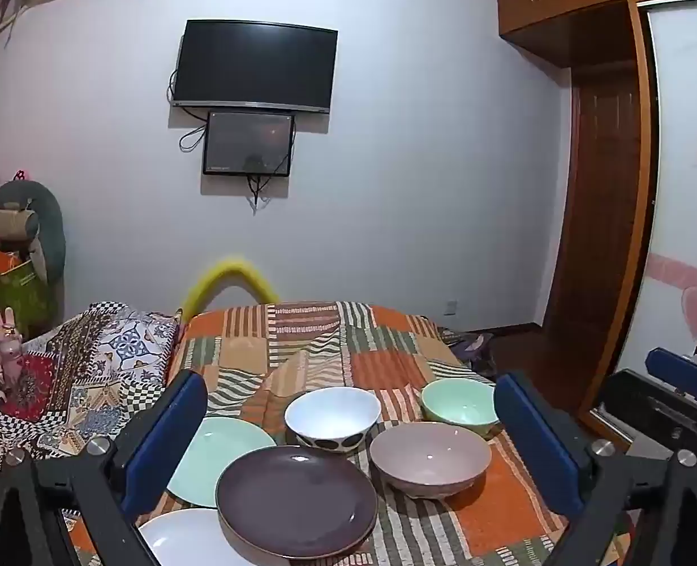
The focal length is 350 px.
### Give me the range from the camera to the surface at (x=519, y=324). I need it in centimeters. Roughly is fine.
I'd say 233 centimeters.

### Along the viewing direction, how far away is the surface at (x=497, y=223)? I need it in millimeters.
The depth is 1992 millimeters.

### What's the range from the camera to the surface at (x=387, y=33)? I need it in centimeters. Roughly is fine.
145 centimeters.

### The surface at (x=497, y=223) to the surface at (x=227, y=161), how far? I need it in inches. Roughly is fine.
It's about 62 inches.

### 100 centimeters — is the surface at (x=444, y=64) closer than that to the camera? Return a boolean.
false

